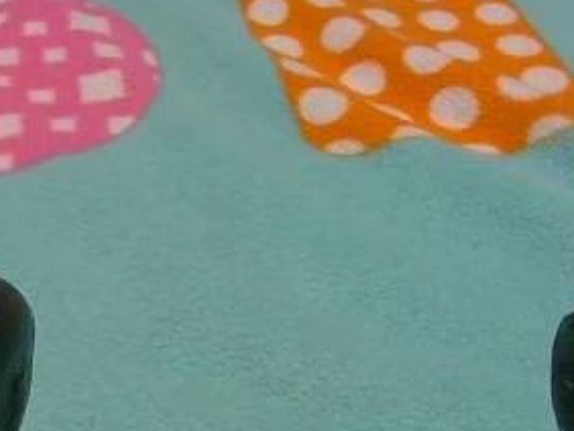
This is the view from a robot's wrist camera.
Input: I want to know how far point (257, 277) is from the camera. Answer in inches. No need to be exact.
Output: 10 in
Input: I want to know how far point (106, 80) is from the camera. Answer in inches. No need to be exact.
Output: 13 in
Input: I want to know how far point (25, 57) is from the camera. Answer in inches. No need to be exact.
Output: 14 in
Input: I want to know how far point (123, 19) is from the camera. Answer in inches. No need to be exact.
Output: 15 in
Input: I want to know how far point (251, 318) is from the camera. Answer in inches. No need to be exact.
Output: 10 in
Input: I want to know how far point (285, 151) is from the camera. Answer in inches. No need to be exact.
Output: 12 in
